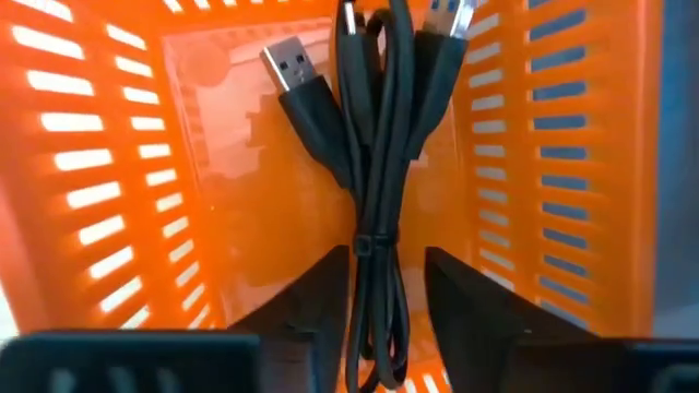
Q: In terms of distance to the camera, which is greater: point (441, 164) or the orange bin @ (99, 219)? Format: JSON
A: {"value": "point (441, 164)"}
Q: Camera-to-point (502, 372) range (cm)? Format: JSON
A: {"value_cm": 6.0}
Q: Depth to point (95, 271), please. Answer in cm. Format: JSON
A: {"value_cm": 7.3}
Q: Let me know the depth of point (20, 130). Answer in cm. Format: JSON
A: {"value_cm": 6.0}
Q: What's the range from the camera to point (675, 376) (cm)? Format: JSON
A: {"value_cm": 3.6}
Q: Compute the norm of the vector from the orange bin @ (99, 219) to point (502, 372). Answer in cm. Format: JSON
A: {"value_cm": 8.6}
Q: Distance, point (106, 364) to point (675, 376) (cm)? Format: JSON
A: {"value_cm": 5.8}
